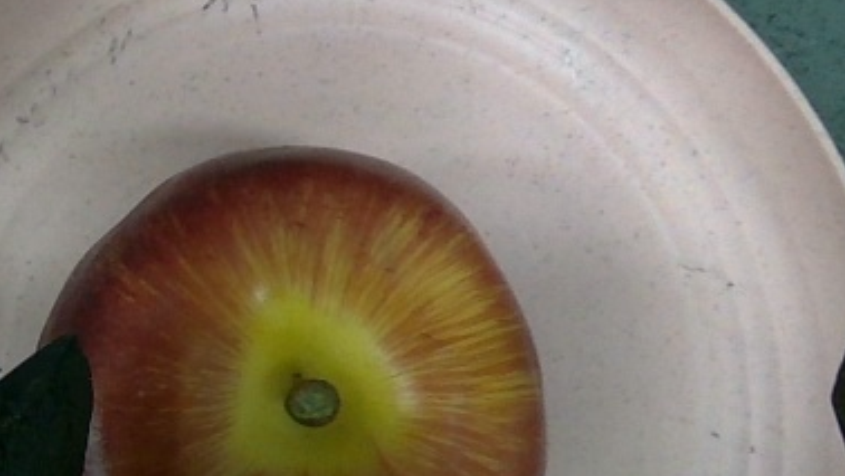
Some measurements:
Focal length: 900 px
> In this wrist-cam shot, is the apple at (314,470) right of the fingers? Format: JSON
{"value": false}
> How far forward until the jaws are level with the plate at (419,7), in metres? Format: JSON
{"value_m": 0.12}
